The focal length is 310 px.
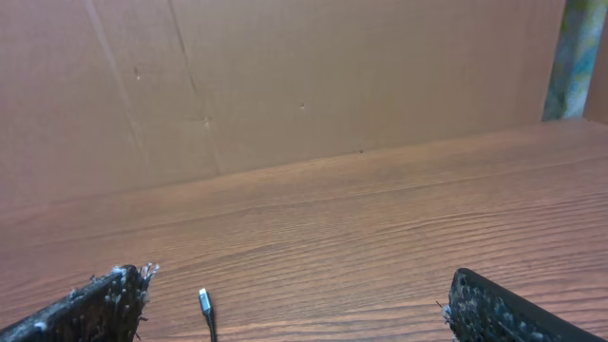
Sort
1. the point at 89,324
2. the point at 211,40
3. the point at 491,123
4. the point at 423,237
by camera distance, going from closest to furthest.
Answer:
the point at 89,324, the point at 423,237, the point at 211,40, the point at 491,123

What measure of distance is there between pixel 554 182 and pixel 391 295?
0.311 m

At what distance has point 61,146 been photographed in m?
0.620

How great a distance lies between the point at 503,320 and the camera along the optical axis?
72mm

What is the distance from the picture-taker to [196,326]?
0.312 m

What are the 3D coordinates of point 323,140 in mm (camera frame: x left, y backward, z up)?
(-45, -628, 60)

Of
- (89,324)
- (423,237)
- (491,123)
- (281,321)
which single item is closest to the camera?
(89,324)

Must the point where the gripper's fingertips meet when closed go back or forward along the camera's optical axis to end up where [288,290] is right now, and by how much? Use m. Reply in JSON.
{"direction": "forward", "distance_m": 0.241}

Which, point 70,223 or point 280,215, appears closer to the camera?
point 280,215

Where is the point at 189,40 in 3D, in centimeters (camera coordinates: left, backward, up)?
(19.9, -54.7, 23.0)

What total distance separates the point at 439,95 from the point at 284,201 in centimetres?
36.6

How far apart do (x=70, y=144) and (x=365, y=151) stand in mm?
600

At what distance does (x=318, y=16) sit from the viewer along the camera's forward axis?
53.5 centimetres

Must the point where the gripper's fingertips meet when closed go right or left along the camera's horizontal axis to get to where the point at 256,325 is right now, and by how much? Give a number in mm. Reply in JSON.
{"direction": "left", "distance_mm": 44}

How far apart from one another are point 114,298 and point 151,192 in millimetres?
613

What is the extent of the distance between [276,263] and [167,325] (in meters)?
0.133

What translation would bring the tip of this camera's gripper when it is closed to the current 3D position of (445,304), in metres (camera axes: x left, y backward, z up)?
(-0.135, -0.192, -0.092)

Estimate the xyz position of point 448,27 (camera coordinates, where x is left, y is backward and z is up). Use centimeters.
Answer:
(-26.3, -54.5, 25.4)

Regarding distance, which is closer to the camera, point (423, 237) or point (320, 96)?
point (423, 237)

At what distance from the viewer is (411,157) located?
57.7 cm

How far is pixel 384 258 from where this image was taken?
13.90 inches

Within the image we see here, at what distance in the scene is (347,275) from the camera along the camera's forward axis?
0.342m

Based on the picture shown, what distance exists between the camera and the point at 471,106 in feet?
1.987

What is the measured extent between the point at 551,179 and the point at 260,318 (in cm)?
44.2

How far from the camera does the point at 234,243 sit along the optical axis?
42.7 centimetres

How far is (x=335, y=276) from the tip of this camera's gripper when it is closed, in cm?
26.4

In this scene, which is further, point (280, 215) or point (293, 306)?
point (280, 215)
